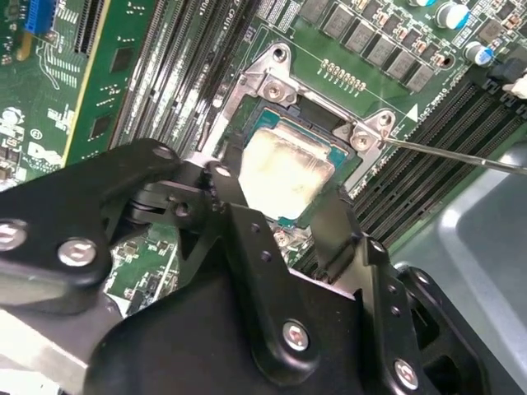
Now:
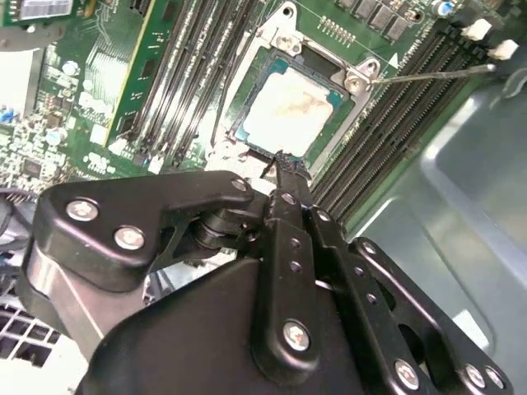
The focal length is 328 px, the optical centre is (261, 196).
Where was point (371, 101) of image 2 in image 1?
[383, 158]
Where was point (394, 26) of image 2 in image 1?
[415, 76]
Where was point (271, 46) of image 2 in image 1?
[258, 95]
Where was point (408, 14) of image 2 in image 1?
[435, 59]
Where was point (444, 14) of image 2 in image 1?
[482, 62]
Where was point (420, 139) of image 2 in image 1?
[440, 201]
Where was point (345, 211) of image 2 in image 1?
hidden
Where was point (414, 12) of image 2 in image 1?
[443, 56]
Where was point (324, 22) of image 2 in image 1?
[326, 67]
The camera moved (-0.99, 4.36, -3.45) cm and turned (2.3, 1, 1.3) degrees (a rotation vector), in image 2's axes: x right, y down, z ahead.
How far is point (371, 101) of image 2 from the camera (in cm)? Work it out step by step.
Match in image 1: (383, 158)
Lens distortion: small
With the camera's turn undone = (383, 158) rotated by (-2.3, -1, -1.3) degrees = (375, 169)
Shift in y = 169 - 101 = 68 px
Pixels from centre = 169 - 196 = -27 px
Depth = (focal length * move down - pixels from centre * move ahead) / shift = (328 * 4.36 - (-27) * (-3.45)) / 68 = (1430.08 - 93.15) / 68 = 1336.93 / 68 = 19.7 cm
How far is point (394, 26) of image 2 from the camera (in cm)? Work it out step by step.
Match in image 1: (415, 76)
Lens distortion: small
With the camera's turn undone = (415, 76) rotated by (-2.3, -1, -1.3) degrees = (403, 88)
Shift in y = 88 - 26 = 62 px
Pixels from centre = 88 - 196 = -108 px
Depth = (focal length * move down - pixels from centre * move ahead) / shift = (328 * 4.36 - (-108) * (-3.45)) / 62 = (1430.08 - 372.6) / 62 = 1057.48 / 62 = 17.1 cm
